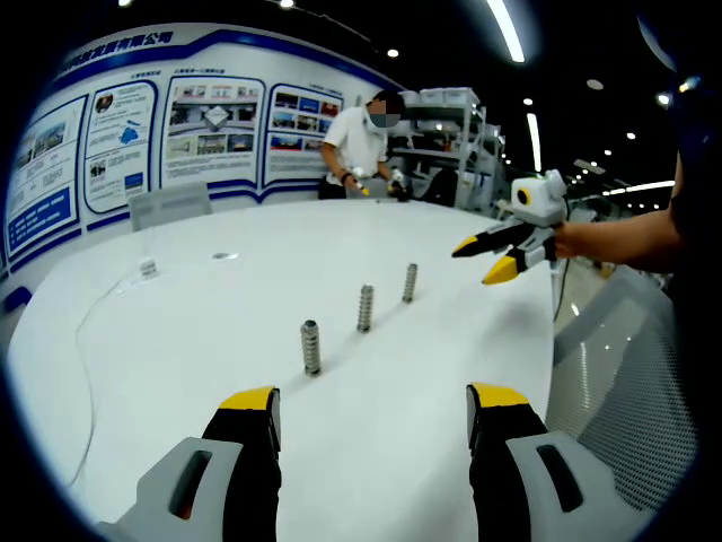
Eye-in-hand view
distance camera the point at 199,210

35.2 in

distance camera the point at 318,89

79.7 in

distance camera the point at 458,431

6.4 in

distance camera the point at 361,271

17.5 in

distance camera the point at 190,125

50.1 in

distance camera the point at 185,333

8.8 in

